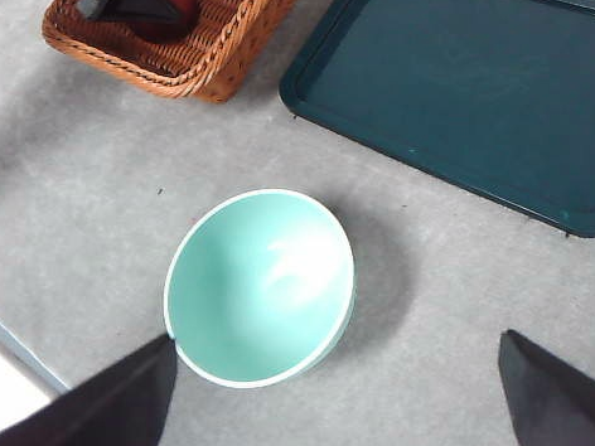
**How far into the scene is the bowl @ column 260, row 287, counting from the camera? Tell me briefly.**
Estimated at 0.394m.

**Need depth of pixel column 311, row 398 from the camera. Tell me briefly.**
Its depth is about 0.357m.

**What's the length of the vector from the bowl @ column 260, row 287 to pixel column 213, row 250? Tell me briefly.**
I get 0.041m.

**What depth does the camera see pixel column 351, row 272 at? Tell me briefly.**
I'd estimate 0.328m.

